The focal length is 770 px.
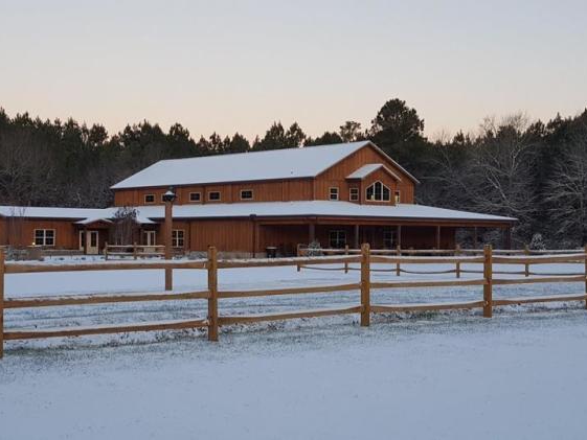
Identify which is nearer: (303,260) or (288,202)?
(303,260)

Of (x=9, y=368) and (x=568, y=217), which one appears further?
(x=568, y=217)

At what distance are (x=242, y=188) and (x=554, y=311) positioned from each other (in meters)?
35.7

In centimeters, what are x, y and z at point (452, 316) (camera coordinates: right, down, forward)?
(309, 187, 1510)

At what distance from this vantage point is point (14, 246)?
157 feet

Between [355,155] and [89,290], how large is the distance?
31.7 meters

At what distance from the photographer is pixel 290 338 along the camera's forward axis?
11863 mm

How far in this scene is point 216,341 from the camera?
11356 millimetres

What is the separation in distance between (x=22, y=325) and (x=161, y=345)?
3154mm

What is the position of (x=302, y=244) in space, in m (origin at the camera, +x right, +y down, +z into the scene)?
(0.55, 1.41, 45.11)

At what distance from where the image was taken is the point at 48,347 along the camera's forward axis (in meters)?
10.6

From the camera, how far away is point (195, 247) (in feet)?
157

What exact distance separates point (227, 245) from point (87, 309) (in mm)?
30557

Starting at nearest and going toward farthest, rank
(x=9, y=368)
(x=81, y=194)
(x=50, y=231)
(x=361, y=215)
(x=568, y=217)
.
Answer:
1. (x=9, y=368)
2. (x=361, y=215)
3. (x=50, y=231)
4. (x=568, y=217)
5. (x=81, y=194)

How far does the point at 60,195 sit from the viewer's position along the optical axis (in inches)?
2886

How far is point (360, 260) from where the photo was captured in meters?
13.3

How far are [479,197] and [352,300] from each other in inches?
1849

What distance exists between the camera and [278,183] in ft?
160

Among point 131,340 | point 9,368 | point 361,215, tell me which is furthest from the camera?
point 361,215

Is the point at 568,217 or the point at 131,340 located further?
the point at 568,217

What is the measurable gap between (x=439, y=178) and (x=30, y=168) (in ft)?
122

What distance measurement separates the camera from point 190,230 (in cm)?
4830

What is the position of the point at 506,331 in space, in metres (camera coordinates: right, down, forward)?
(3.56, 1.87, 13.01)
